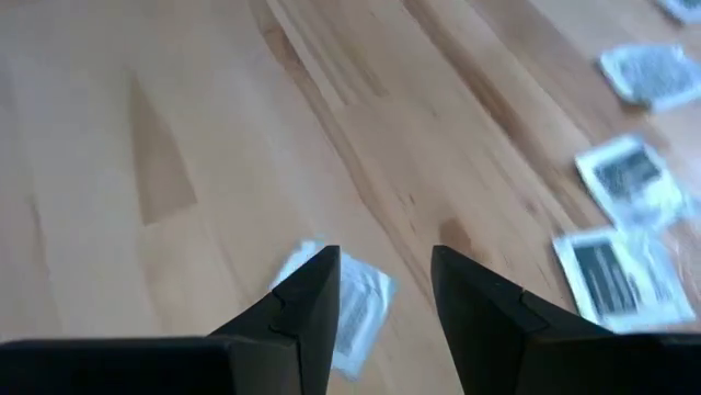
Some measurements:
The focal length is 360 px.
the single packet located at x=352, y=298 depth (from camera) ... 178 mm.
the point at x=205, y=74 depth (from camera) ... 232 mm.
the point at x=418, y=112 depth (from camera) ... 221 mm.
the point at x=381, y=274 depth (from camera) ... 183 mm.
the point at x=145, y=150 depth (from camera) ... 210 mm.
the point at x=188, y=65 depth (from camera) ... 235 mm.
